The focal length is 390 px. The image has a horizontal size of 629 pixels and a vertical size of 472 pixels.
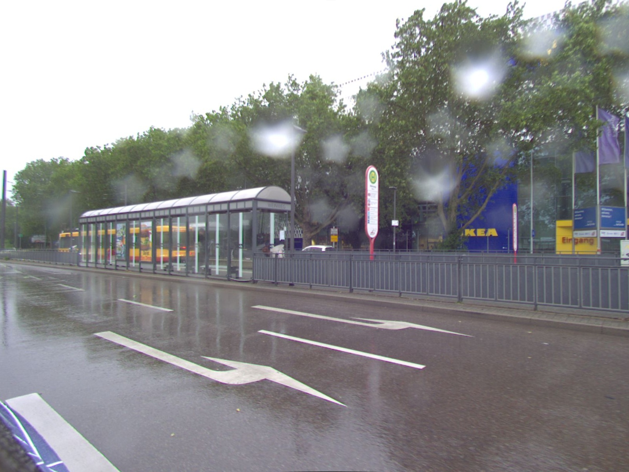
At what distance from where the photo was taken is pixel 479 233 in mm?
55938

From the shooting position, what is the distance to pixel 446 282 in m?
8.06

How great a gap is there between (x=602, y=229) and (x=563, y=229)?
24944mm

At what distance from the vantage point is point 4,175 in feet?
134

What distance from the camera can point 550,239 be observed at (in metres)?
49.7

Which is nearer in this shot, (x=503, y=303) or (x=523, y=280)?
(x=523, y=280)

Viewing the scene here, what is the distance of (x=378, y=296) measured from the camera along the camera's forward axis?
356 inches

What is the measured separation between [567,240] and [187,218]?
48.4 metres

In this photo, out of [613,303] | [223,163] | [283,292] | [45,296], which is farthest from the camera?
[223,163]

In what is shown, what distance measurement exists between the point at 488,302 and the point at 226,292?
7241 mm

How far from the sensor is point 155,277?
624 inches

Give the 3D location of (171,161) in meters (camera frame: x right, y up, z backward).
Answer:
(-18.41, 9.26, -51.52)

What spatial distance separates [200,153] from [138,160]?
2093 cm

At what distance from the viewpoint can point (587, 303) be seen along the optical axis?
6.37 m

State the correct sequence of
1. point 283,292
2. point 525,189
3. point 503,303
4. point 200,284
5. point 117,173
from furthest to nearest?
point 117,173 → point 525,189 → point 200,284 → point 283,292 → point 503,303

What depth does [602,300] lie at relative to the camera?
6.25 meters

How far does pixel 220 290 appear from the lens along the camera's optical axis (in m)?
12.1

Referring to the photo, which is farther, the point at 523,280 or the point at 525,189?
the point at 525,189

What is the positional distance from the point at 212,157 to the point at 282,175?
6881 millimetres

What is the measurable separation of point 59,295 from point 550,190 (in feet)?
119

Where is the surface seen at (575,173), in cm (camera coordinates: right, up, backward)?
(1997, 467, -2909)

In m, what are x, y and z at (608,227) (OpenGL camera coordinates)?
(20.43, 0.58, -26.25)

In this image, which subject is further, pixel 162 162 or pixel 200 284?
pixel 162 162
